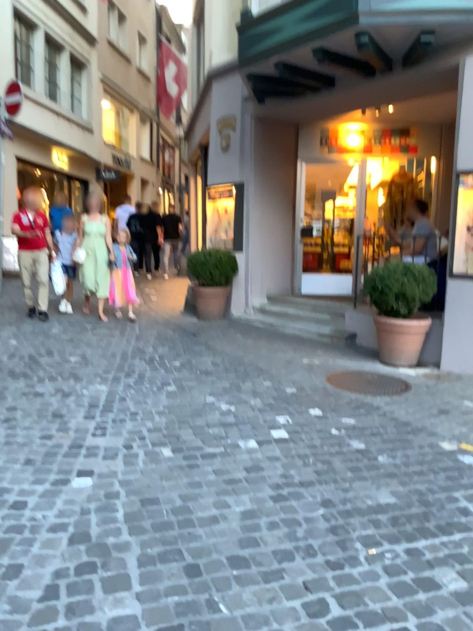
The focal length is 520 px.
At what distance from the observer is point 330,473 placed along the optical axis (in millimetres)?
2812

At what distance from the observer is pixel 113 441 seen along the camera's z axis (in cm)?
312

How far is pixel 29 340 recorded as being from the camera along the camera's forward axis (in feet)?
16.1

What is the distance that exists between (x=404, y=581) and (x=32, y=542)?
1453mm

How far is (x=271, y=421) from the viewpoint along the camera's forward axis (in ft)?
11.5

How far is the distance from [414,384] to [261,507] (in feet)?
8.29

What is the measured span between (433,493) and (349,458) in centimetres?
51

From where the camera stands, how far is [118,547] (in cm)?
206

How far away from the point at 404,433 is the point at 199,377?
5.72ft

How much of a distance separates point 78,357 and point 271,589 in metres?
3.21

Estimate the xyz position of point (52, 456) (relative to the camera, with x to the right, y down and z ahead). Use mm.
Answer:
(-1018, 817, 2887)

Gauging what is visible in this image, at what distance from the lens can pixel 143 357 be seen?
188 inches

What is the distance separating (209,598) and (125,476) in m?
1.05

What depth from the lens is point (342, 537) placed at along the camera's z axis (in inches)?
87.5

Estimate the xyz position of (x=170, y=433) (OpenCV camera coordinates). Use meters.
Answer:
(-0.41, 0.79, 3.27)

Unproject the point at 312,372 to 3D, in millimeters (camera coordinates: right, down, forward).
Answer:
(688, 566, 4633)

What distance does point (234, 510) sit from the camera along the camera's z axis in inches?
94.1

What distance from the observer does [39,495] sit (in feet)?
8.03
